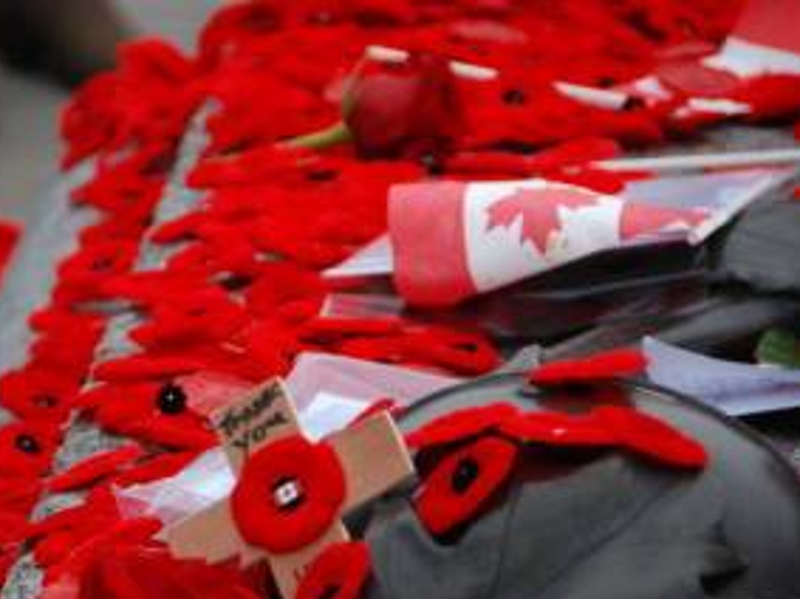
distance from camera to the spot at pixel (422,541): 1.4 metres.
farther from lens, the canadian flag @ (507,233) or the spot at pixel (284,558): The canadian flag @ (507,233).
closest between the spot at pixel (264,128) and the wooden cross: The wooden cross.
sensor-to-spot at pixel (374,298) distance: 1.8 metres.
